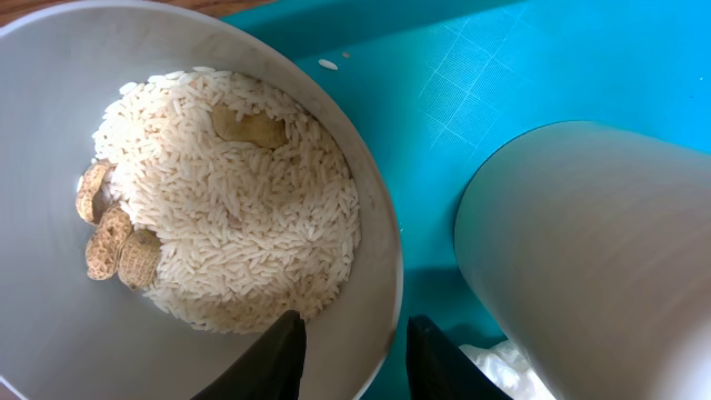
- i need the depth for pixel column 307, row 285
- About 12.8cm.
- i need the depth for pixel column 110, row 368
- About 11.2cm.
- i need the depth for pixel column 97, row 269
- About 12.1cm.
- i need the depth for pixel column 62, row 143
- About 10.5cm.
